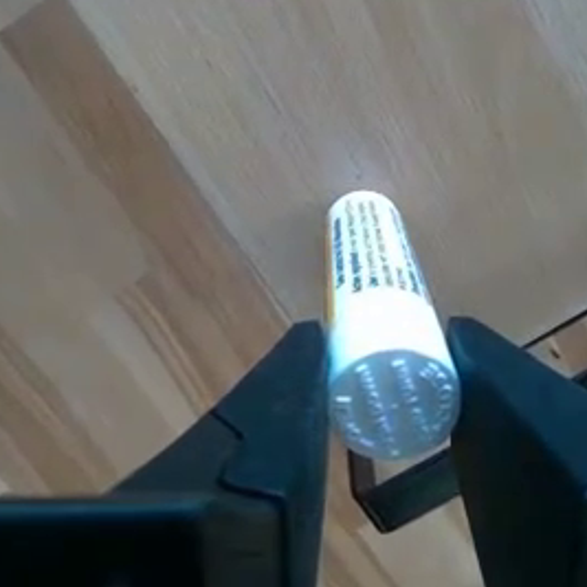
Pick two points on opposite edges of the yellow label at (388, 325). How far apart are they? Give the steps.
Actual size: about 1.6 cm
Edges: (326, 328), (440, 323)
Size in pixels = sqrt((440 - 326)^2 + (328 - 323)^2) = 114 px
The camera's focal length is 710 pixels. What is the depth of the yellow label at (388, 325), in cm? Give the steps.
Distance = focal length * actual size / size in pixels = 710 * 1.6 / 114 = 10.0 cm
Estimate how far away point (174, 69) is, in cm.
15.1
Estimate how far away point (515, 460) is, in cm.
7.5
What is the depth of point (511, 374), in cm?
8.5
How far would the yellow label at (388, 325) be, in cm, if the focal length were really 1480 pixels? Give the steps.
Distance = focal length * actual size / size in pixels = 1480 * 1.6 / 114 = 20.8 cm
